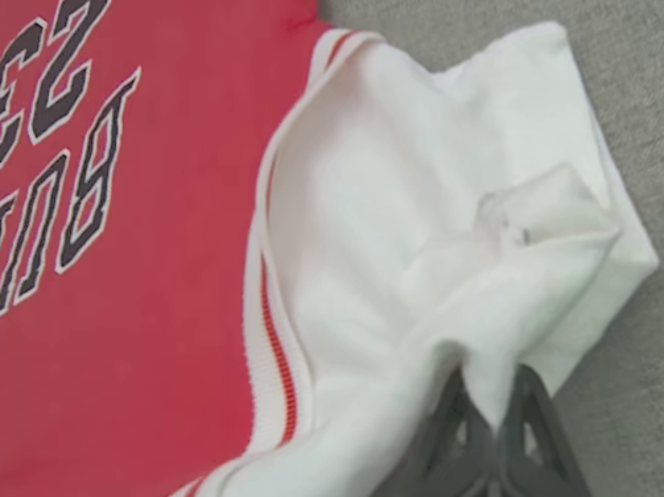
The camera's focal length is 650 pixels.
nearer the camera? the surface at (272, 129) or the surface at (548, 23)
a. the surface at (548, 23)
b. the surface at (272, 129)
=> a.
How far does the surface at (172, 211) sit from the surface at (149, 227) in mm?
=> 10 mm
Compute the depth of the surface at (69, 425) in camera coordinates.
a. 194 mm
b. 407 mm
=> a.
